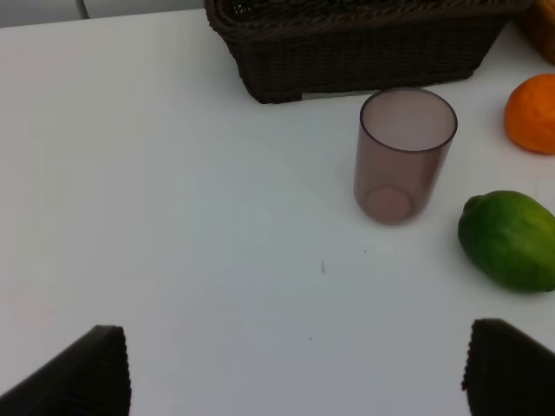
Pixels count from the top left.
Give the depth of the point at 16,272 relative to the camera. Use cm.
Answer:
Its depth is about 41.1 centimeters.
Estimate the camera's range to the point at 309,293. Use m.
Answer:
0.397 meters or so.
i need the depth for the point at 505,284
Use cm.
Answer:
It's roughly 37.7 centimeters from the lens.
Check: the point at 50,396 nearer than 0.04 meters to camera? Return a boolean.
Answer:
False
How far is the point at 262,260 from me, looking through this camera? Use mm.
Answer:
Its depth is about 414 millimeters.
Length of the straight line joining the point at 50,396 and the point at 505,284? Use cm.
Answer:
Just about 35.0 centimeters.
